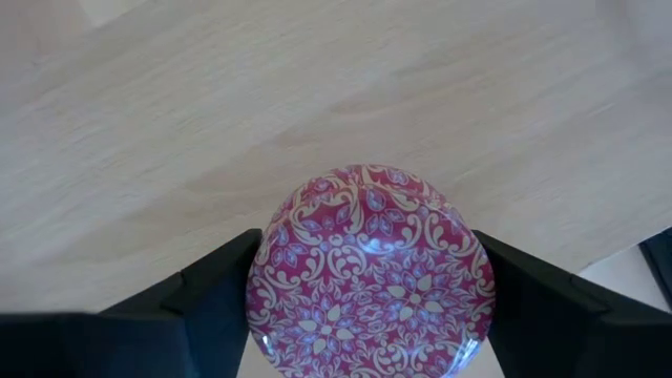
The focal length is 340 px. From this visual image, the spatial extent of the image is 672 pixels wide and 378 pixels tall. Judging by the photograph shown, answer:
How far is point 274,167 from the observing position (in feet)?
0.478

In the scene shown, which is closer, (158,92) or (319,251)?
(319,251)

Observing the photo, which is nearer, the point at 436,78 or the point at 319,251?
the point at 319,251

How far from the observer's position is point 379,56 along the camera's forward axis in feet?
0.476

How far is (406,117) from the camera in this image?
0.146 metres

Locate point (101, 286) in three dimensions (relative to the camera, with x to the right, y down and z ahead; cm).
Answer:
(-10.1, 4.3, 14.6)

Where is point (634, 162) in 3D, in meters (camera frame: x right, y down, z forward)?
(0.132, -0.011, 0.149)

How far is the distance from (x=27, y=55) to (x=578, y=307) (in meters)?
0.207

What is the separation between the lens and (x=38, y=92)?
0.143 metres

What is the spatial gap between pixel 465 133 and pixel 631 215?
84 millimetres

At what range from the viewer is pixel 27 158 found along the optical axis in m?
0.144

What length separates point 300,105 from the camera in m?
0.145

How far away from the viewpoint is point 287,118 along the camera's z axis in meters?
0.145

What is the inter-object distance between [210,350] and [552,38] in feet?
0.567

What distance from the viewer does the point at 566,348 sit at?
0.065 metres

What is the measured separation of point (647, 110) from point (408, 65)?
0.351 ft
